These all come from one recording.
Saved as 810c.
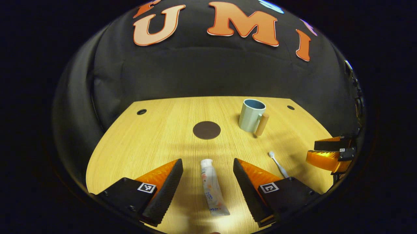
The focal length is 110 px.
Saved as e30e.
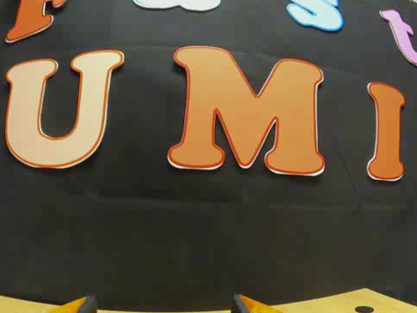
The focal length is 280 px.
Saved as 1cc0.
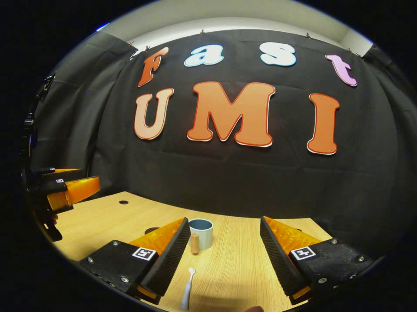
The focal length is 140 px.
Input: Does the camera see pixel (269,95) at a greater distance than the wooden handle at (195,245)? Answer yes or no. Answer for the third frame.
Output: yes
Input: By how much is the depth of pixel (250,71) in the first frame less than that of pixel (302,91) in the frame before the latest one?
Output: 20.6 cm
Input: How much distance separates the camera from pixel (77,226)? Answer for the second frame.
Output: approximately 56.3 cm
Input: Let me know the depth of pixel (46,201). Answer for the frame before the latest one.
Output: approximately 56.1 cm
